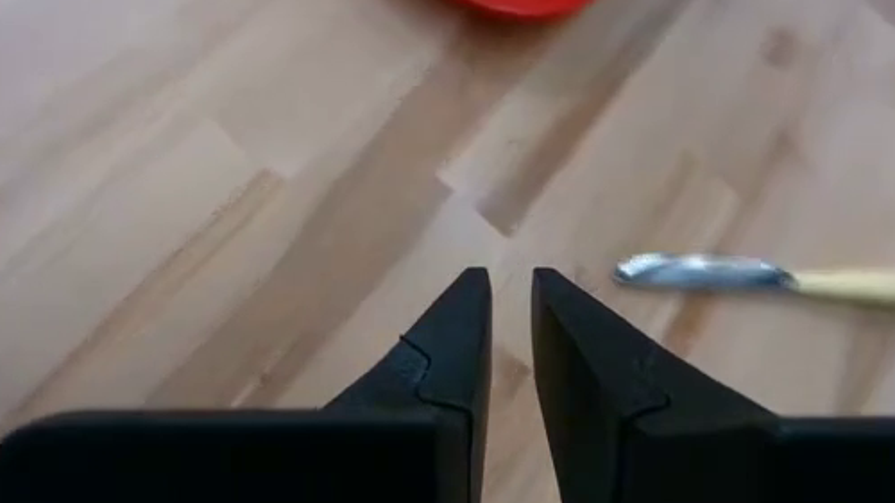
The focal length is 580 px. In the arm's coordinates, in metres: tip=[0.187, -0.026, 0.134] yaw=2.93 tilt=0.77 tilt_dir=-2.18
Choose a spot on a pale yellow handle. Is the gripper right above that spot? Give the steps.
Pale yellow handle: pixel (886, 289)
Spot straight below the gripper: (369, 359)
Gap right in the picture ≈ 0.279 m
Gap up in the picture ≈ 0.042 m
Picture right, in the arm's axes = (cos(yaw), sin(yaw)) = (cos(2.93), sin(2.93)) = (-0.978, 0.210)
Picture up, in the arm's axes = (-sin(yaw), cos(yaw)) = (-0.210, -0.978)
Move = gap right × picture right + gap up × picture up = 0.279 × (-0.978, 0.210) + 0.042 × (-0.210, -0.978) = (-0.282, 0.018) m
Goal = tip + move = (0.187, -0.026) + (-0.282, 0.018) = (-0.095, -0.008) m
Length of the move = √((-0.282)² + 0.018²) = 0.283 m
Lined up (within 0.02 m)? 0.283 ≥ 0.02, so no
